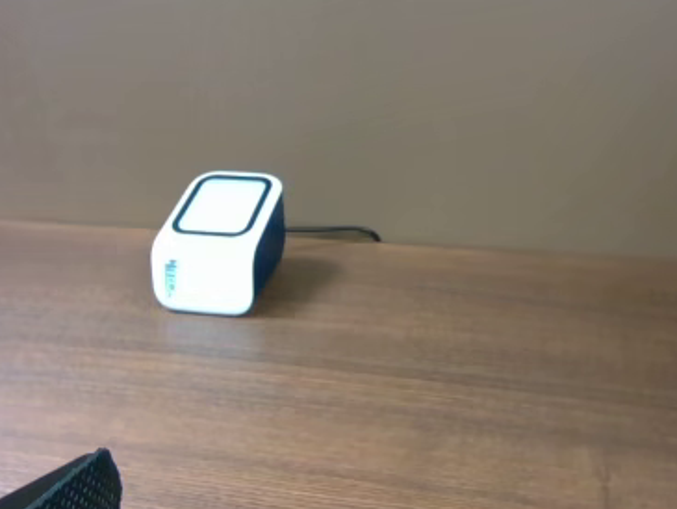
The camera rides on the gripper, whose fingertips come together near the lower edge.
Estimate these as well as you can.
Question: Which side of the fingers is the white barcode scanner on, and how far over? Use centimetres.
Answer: Left: 15.5 centimetres

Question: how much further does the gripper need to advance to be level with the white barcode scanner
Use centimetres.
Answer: Around 38.3 centimetres

